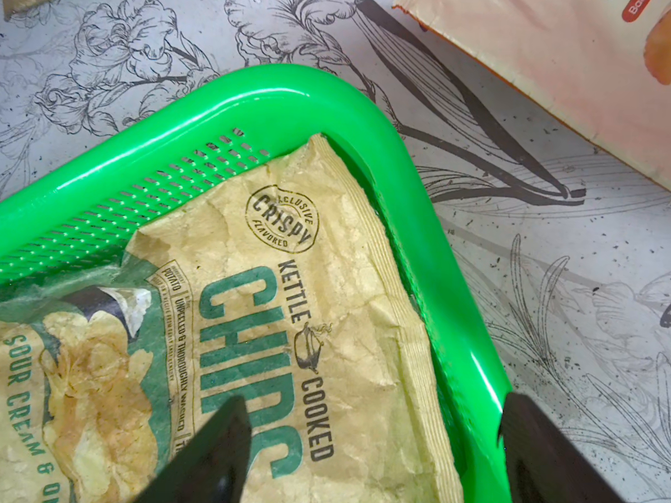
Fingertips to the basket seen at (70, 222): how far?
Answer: 19 centimeters.
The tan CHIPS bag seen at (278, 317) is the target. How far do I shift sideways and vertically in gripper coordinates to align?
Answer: Left: 6 centimeters, down: 7 centimeters.
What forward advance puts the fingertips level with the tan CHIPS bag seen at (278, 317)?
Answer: 11 centimeters.
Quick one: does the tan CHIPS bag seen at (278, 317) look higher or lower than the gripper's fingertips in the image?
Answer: Higher.
